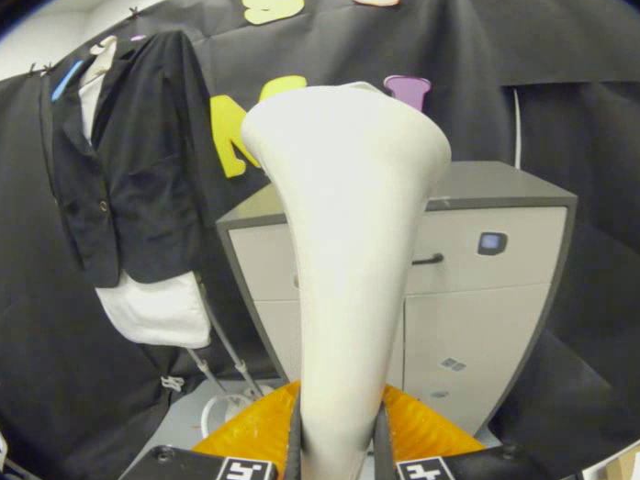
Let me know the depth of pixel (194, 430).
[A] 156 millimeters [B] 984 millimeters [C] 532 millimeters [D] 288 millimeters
[D]

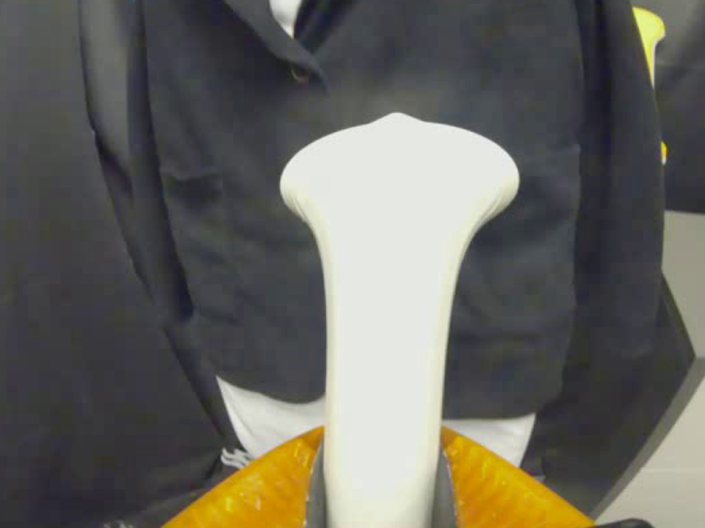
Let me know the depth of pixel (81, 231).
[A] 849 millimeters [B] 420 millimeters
[A]

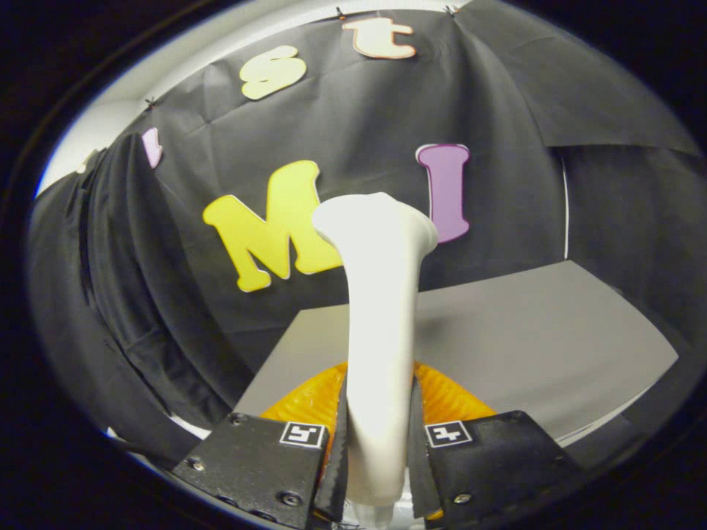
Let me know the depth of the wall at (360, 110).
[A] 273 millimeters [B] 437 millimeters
[B]

